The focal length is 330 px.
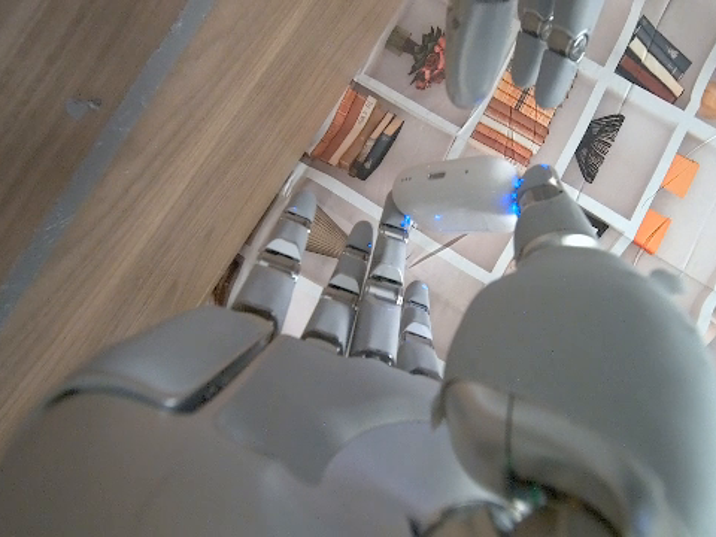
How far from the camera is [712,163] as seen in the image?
44.6 centimetres

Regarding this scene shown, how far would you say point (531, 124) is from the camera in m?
0.499

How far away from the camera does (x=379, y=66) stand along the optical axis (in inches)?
21.64

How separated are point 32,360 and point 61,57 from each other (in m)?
0.259

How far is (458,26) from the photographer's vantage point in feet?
0.300

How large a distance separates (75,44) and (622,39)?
2.186 ft

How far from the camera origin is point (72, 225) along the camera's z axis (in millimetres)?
312

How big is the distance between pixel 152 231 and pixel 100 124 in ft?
0.401

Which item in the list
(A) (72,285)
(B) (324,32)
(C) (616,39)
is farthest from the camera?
(C) (616,39)

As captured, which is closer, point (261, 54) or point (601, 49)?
point (261, 54)

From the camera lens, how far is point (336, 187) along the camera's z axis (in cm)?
53.2

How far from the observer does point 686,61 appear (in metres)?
0.456

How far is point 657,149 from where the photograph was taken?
463mm

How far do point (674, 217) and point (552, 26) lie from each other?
1.739 ft

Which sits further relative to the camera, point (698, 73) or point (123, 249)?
point (698, 73)

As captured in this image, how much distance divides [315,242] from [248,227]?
0.101m

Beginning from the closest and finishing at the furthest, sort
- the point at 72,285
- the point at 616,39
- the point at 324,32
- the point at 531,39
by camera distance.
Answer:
the point at 531,39
the point at 72,285
the point at 324,32
the point at 616,39

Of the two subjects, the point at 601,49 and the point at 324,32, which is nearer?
the point at 324,32

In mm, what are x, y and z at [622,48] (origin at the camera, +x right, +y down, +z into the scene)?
(415, -319, 475)

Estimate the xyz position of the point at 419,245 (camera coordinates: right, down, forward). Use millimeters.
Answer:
(102, -34, 525)

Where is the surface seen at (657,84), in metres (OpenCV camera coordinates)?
(0.466, -0.266, 0.464)

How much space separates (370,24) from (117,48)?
36.3 cm

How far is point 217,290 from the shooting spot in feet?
1.842
